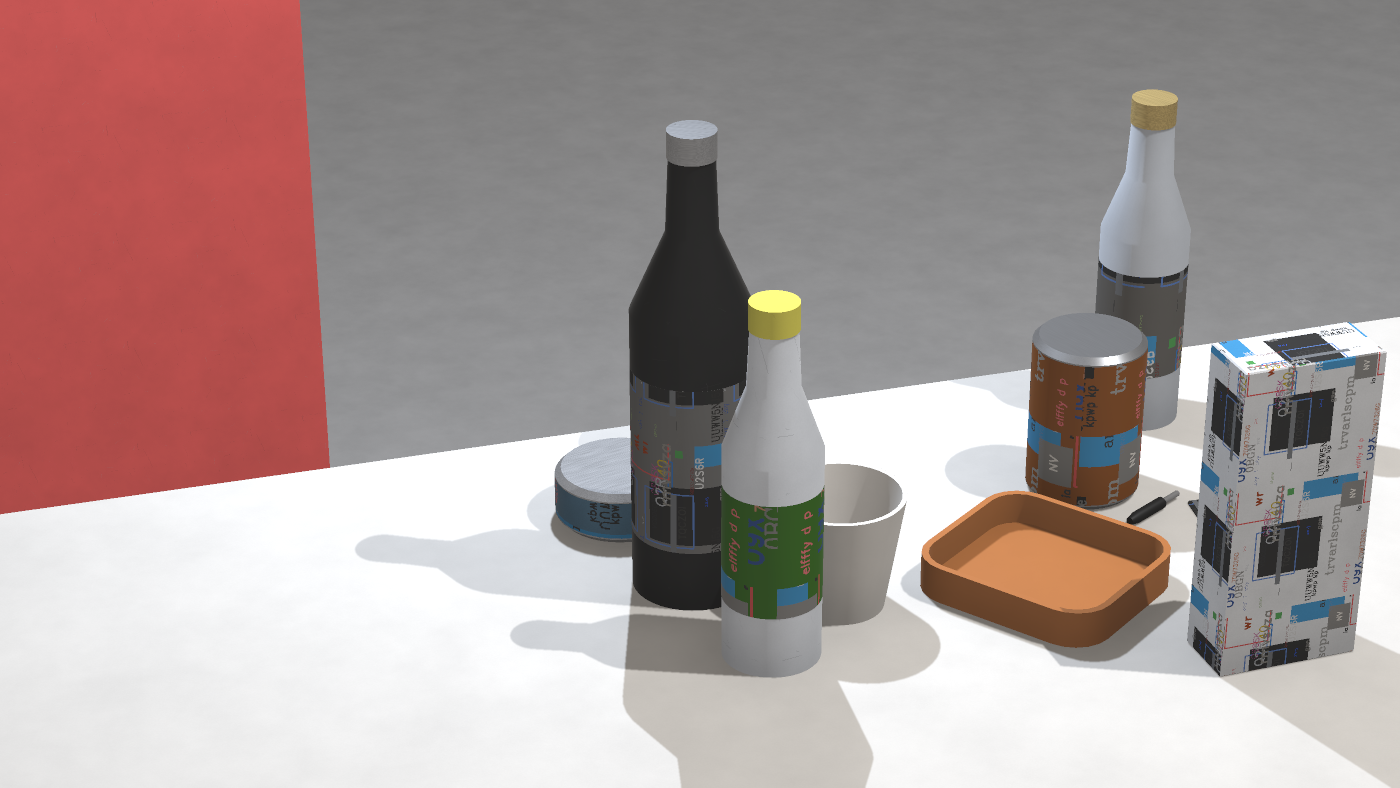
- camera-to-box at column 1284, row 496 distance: 1.74 m
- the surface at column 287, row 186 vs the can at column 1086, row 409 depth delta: 1.28 m
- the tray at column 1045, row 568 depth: 1.89 m
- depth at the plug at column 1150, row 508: 1.95 m
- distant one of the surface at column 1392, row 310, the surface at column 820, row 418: the surface at column 1392, row 310
